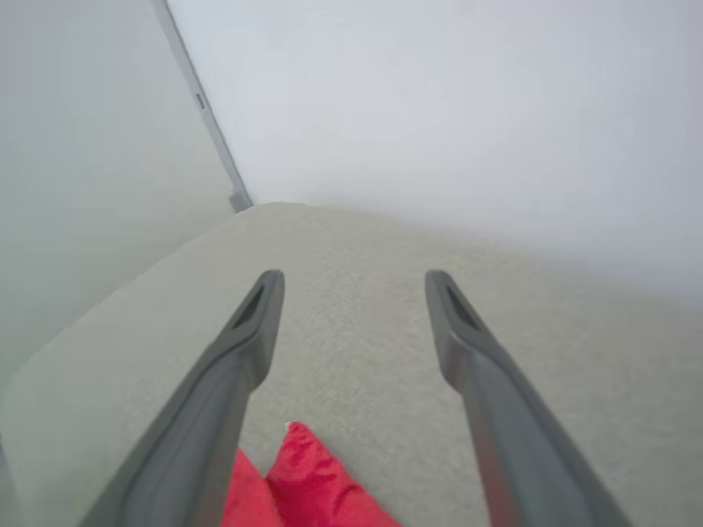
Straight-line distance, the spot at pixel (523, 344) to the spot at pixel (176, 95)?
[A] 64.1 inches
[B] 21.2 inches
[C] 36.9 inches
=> [C] 36.9 inches
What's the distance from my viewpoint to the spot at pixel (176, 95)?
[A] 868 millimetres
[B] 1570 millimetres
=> [A] 868 millimetres
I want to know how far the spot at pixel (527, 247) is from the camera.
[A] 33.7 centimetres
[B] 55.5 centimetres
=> [B] 55.5 centimetres
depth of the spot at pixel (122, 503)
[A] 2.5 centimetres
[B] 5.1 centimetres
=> [B] 5.1 centimetres
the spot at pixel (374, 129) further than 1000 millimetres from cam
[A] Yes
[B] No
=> [B] No
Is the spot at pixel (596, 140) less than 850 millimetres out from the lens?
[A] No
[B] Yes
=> [B] Yes
